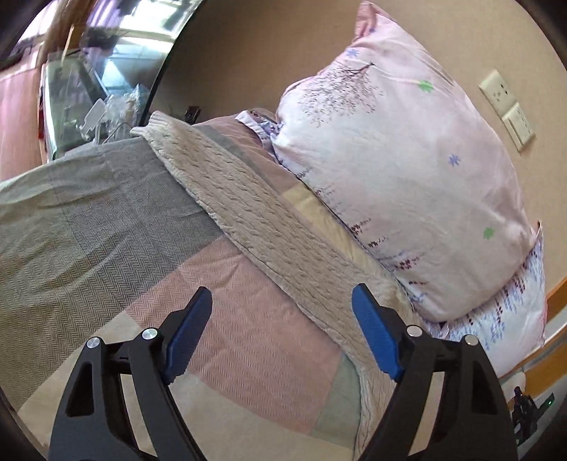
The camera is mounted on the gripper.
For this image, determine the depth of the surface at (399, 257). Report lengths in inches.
12.9 in
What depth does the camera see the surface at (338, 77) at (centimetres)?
28.1 cm
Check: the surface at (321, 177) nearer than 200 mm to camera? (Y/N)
N
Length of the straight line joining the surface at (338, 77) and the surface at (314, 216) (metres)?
0.230 m
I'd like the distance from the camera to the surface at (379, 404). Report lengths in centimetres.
15.5 cm
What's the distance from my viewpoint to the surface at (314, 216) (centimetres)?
29.0 cm
